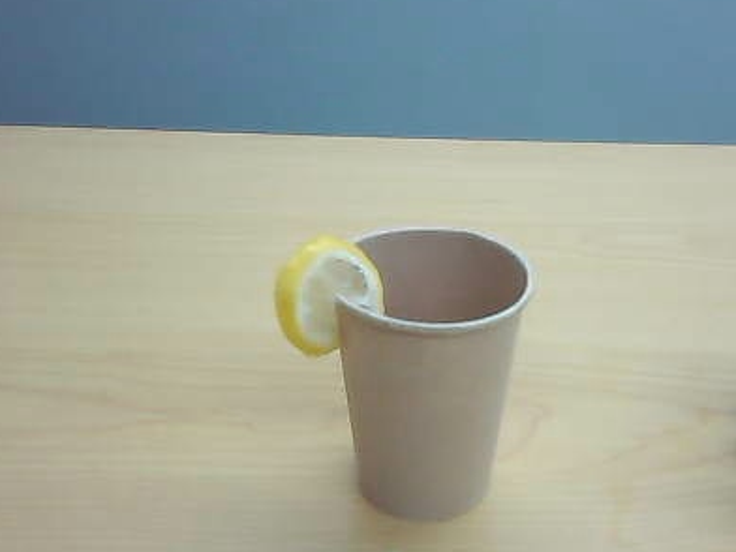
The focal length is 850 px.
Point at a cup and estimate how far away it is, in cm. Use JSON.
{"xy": [427, 363], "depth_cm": 27.6}
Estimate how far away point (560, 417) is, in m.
0.381
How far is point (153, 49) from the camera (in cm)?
68.1
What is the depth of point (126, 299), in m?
0.465
